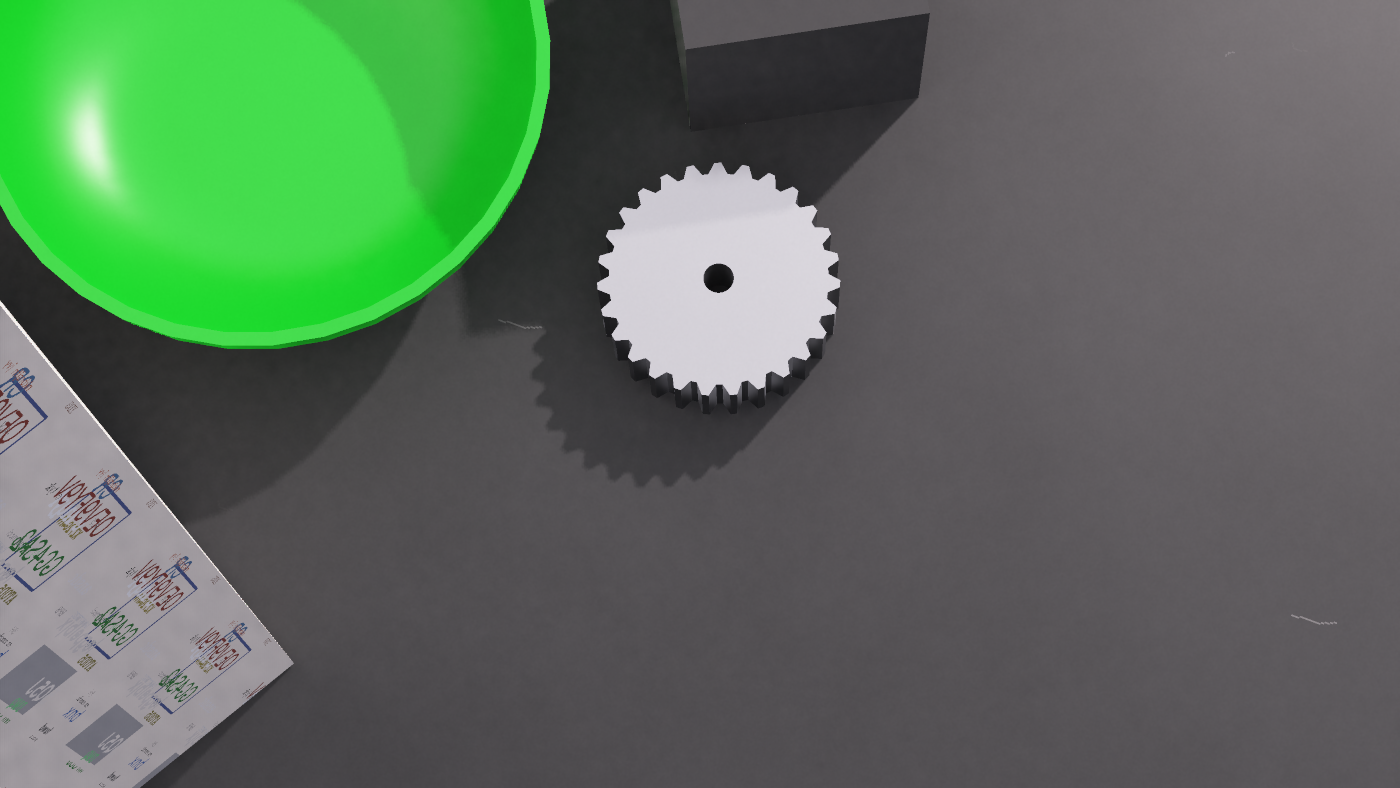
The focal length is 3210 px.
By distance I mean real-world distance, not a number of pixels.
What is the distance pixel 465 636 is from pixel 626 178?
111 mm

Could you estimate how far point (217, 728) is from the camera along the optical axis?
700mm

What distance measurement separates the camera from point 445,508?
71.2 centimetres

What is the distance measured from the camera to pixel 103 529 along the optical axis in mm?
538

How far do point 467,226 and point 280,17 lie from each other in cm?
7.3

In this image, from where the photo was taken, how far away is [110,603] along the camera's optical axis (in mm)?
574

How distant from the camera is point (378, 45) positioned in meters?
0.74

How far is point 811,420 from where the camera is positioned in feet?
2.35

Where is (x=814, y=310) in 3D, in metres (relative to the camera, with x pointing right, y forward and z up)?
(0.025, 0.704, 0.018)

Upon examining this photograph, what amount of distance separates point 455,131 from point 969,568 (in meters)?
0.15

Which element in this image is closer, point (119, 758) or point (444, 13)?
point (119, 758)

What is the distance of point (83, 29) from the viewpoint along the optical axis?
0.73m

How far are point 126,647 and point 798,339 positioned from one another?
0.17 m

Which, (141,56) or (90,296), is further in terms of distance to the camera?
(141,56)

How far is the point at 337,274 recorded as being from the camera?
718 millimetres

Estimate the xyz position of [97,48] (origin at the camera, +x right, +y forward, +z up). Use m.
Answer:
(-0.138, 0.732, 0.079)
